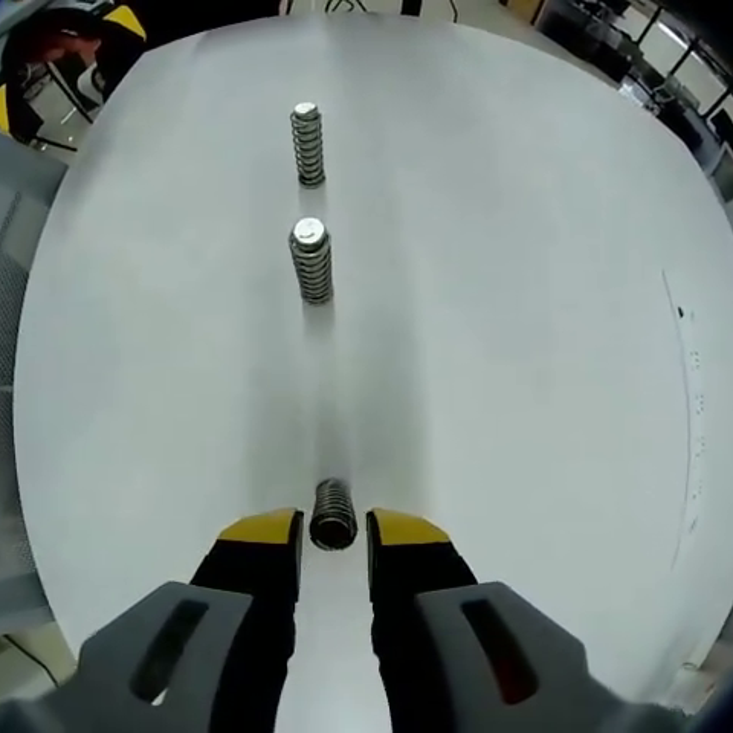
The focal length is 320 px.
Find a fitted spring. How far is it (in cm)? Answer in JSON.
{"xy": [310, 252], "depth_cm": 11.3}
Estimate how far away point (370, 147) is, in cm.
18.2
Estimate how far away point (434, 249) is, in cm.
16.9
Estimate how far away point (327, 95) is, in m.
0.193
